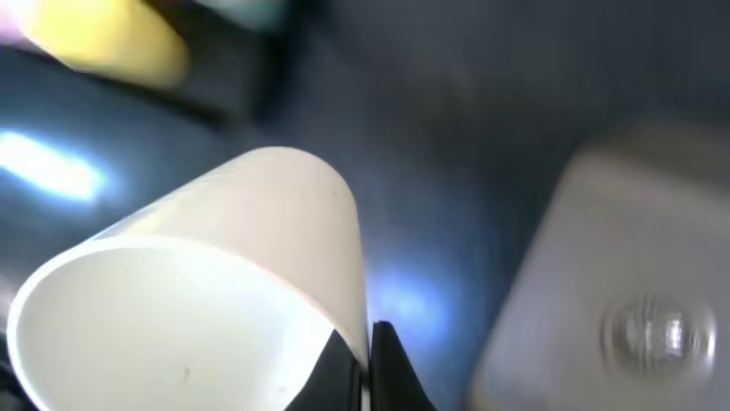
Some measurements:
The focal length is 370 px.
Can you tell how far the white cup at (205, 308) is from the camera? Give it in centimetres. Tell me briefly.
11.2 cm from the camera.
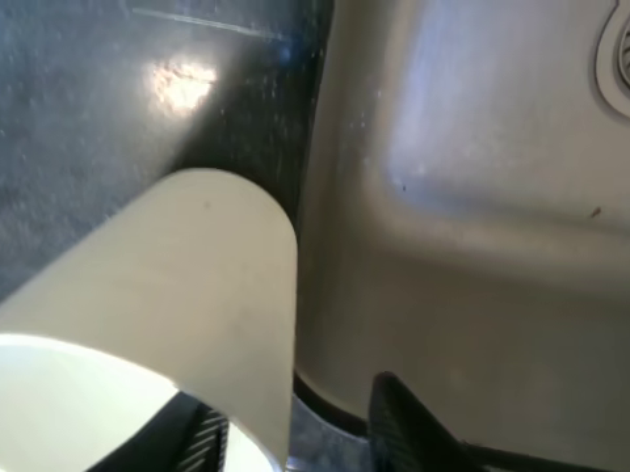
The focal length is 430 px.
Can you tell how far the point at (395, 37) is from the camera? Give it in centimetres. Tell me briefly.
11.9 cm from the camera.
